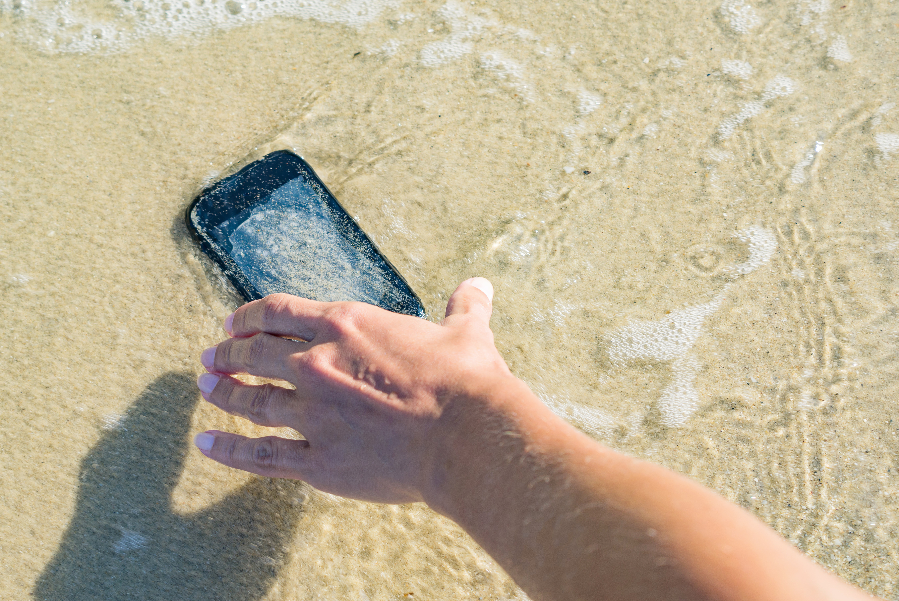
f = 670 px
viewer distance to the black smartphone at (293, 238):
339 mm
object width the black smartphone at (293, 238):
70 mm
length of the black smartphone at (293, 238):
126 mm
